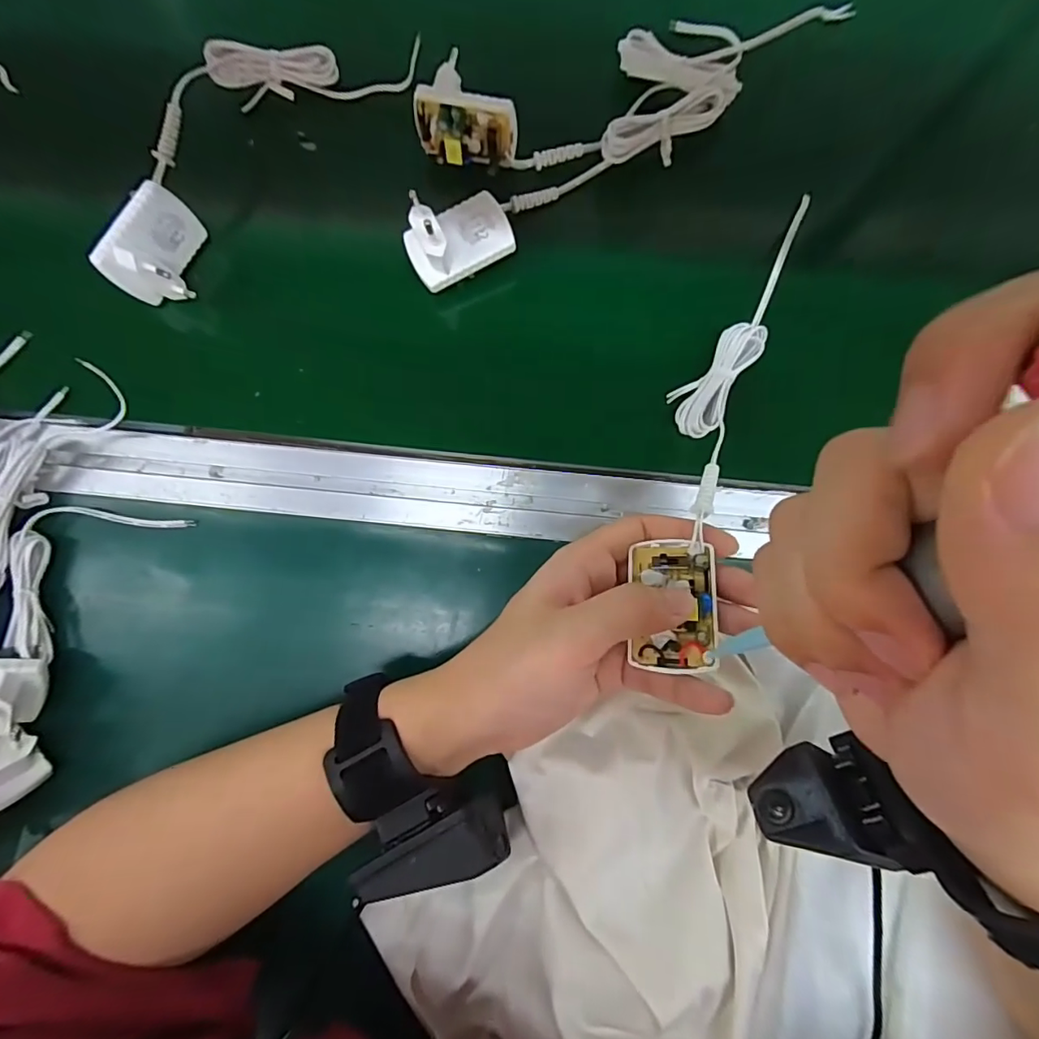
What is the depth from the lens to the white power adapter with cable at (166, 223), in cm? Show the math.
Opposite edges: (145, 302), (416, 37)
Physical size across the line of sight ≈ 23.2 cm
Size in pixels = √((416 - 145)² + (302 - 37)²) = 379 px
Focal length ≈ 510 px
Depth = focal length × physical size / size in pixels = 510 × 23.2 / 379 = 31.2 cm
